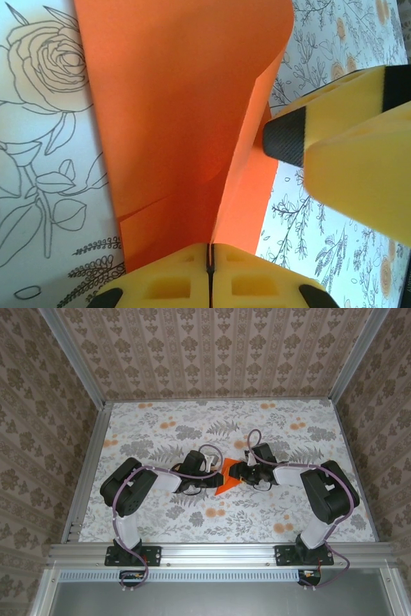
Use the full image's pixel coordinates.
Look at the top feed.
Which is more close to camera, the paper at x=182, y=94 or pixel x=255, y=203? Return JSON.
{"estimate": "paper at x=182, y=94"}

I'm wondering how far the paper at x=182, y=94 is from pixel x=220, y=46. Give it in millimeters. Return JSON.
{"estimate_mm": 27}

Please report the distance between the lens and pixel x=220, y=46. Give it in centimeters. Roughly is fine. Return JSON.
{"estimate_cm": 11}

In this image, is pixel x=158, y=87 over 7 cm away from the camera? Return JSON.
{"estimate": true}

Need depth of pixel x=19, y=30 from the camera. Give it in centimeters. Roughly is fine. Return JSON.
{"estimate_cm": 7}

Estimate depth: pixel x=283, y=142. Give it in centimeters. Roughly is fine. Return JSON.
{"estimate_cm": 13}

